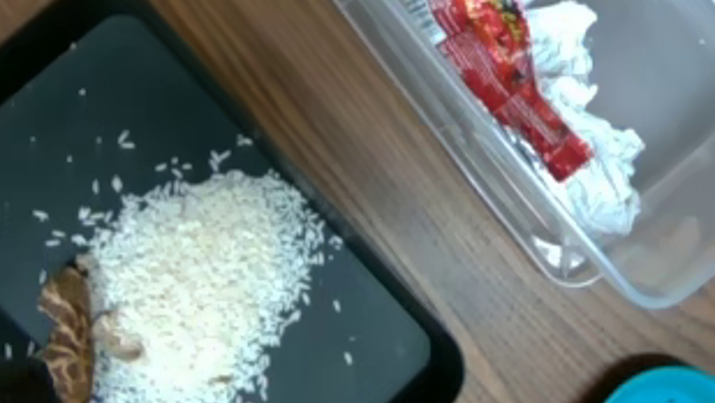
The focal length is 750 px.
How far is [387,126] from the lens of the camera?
40.6 centimetres

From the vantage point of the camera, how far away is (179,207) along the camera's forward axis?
398mm

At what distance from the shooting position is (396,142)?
1.336ft

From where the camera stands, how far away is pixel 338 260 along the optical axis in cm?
40.7

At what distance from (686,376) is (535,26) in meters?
0.215

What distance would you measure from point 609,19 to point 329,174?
0.180 m

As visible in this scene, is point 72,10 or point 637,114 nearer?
point 72,10

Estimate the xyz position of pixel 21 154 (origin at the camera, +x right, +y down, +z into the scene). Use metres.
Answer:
(-0.168, -0.025, 0.392)

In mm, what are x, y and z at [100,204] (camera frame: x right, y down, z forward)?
(-129, 1, 396)

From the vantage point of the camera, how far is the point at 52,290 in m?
0.379

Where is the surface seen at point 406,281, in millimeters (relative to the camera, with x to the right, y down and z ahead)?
(27, 42, 412)

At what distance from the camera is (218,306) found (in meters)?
0.402

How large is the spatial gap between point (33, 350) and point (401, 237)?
0.637 feet

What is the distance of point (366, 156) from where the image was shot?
0.406 meters

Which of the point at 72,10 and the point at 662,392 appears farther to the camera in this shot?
the point at 662,392

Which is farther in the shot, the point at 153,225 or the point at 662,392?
the point at 662,392

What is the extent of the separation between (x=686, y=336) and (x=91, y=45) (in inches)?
14.32

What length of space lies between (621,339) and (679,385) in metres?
0.042

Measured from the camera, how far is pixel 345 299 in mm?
409

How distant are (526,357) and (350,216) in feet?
0.413

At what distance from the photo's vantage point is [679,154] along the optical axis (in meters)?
0.417
